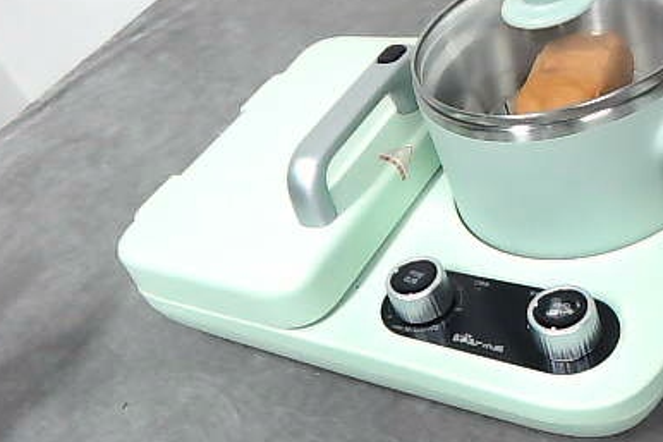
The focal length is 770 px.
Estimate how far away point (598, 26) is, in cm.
40.6
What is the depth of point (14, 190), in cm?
78.3
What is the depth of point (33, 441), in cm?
52.5
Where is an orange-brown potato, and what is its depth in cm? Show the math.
Location: (577, 67)
Endpoints: (524, 83), (631, 52)
Span in the image = √((631 − 524)² + (83 − 52)²) = 111 px
Actual span ≈ 6.0 cm
Depth = focal length × actual span ÷ span in the image = 770 × 6.0 ÷ 111 = 41.6 cm
